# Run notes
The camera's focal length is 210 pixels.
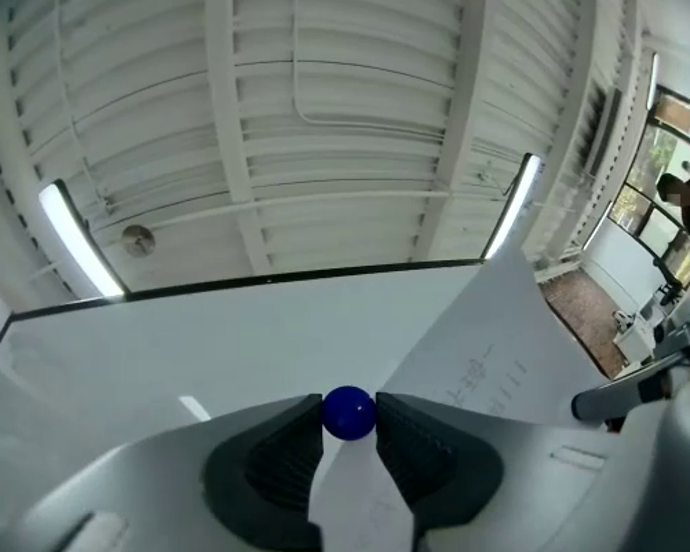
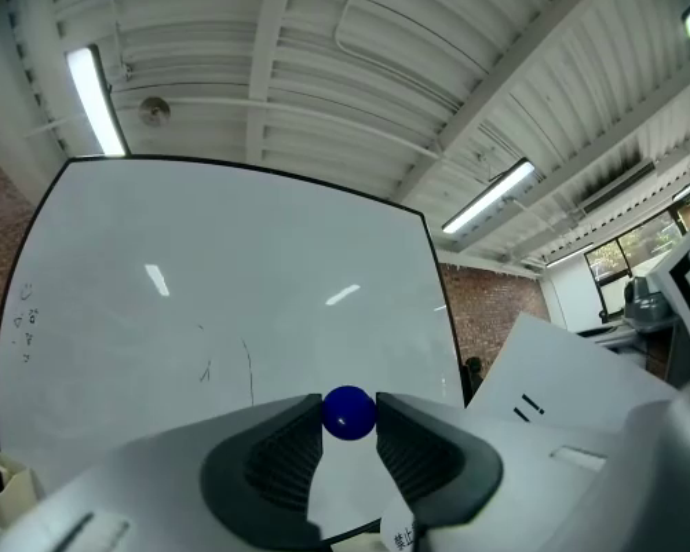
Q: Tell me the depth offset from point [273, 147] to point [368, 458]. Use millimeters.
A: -1300
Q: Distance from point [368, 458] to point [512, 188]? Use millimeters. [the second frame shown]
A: 2350
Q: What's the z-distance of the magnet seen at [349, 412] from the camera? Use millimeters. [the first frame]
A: 87
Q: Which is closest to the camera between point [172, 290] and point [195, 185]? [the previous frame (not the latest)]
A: point [172, 290]
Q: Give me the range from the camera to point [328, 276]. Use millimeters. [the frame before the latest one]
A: 310
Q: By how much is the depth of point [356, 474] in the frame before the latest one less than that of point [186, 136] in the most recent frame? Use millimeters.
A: 1170
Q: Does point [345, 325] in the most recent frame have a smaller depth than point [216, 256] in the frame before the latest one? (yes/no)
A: yes
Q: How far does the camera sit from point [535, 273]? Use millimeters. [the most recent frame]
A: 4286
